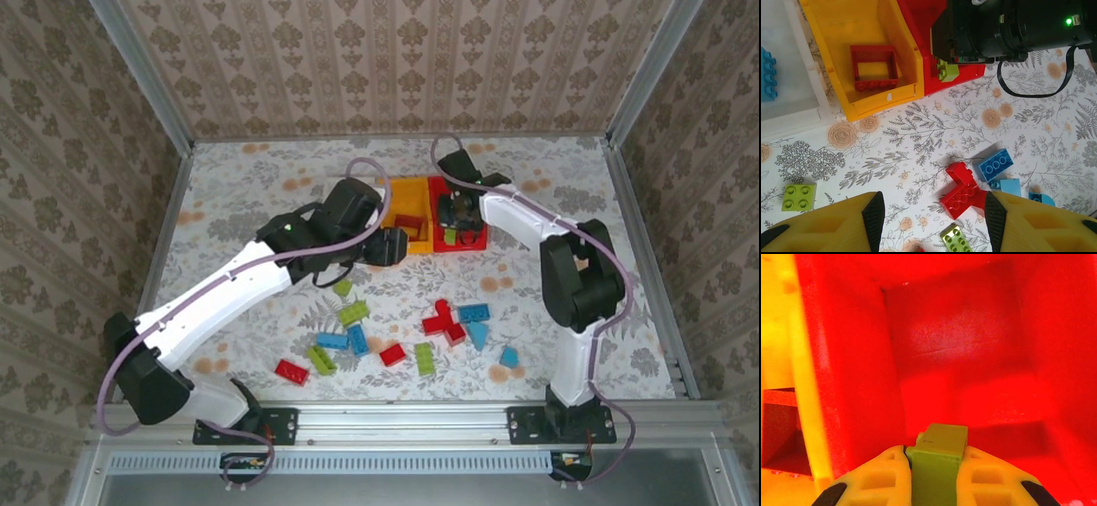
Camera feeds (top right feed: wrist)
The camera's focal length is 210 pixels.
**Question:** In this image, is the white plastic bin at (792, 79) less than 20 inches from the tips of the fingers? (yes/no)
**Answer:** yes

